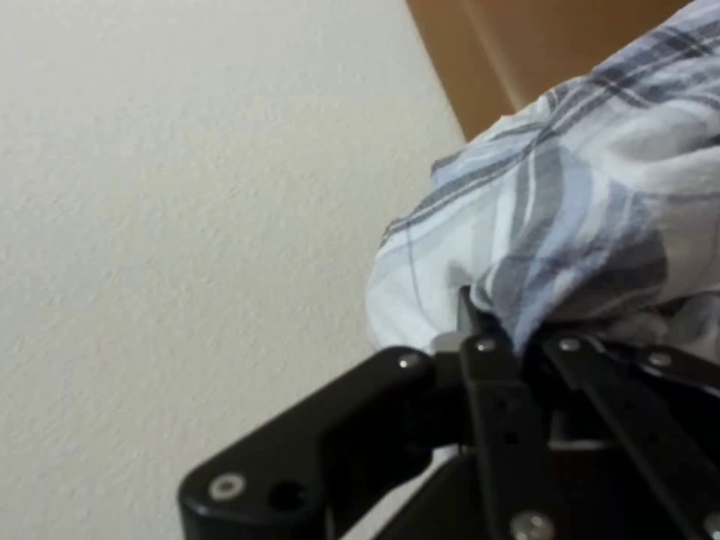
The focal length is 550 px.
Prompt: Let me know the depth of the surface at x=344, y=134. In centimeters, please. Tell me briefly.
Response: 71.9 centimetres.

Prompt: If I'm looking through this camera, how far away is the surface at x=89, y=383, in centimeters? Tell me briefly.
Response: I'd estimate 53.3 centimetres.

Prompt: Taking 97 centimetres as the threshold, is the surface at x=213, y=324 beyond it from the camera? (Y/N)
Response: N.

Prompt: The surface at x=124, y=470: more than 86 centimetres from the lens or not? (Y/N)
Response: N.

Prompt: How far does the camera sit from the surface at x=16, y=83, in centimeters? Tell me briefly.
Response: It's about 63.1 centimetres away.

